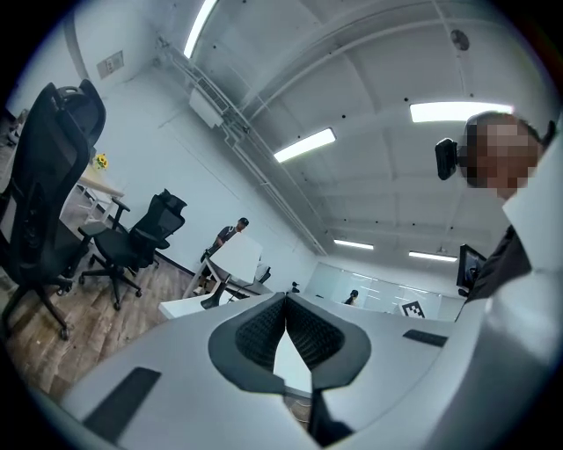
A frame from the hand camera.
> What depth would a depth sensor at the camera report for the white table located at [186, 304] (feet)?
1.4 feet.
> The spot at [397, 246] — depth (feet)?
11.7 feet.
> Could you check if the spot at [354, 178] is closer to the camera than 20 feet? (yes/no)
Yes.
> What's the z-distance of the spot at [357, 185] from the camera (feet)?
9.7 feet.
> From where this photo was taken, how far away is the spot at [171, 310] (feet)?
1.0 feet.
